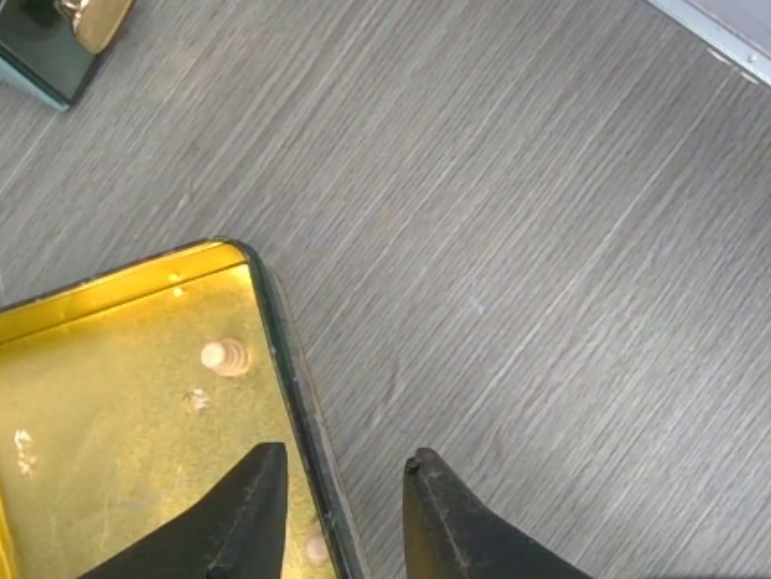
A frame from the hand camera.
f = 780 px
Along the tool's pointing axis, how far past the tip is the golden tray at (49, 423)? 11.5 cm
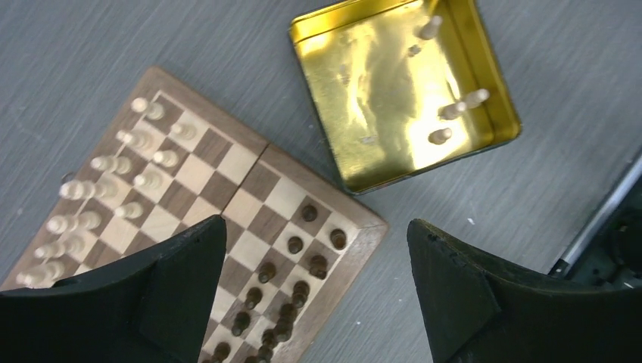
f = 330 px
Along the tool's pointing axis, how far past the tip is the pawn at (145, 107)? 15.8 cm
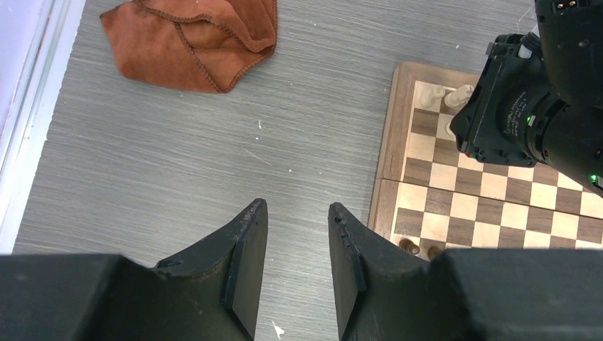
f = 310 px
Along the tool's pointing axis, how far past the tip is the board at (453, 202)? 11.8 cm
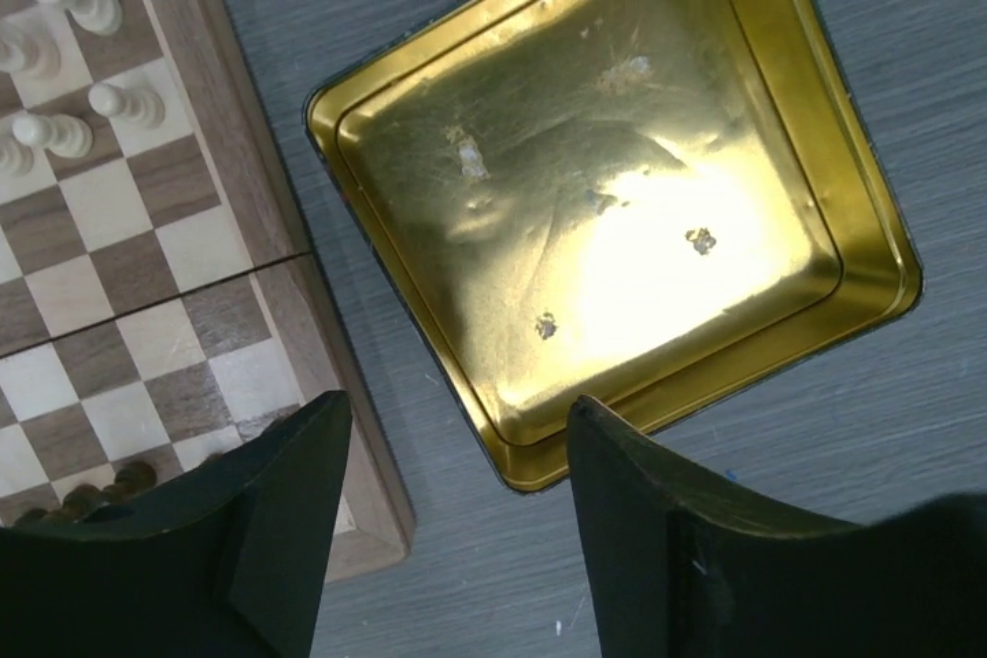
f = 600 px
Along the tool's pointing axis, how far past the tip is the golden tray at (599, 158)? 13.7 cm
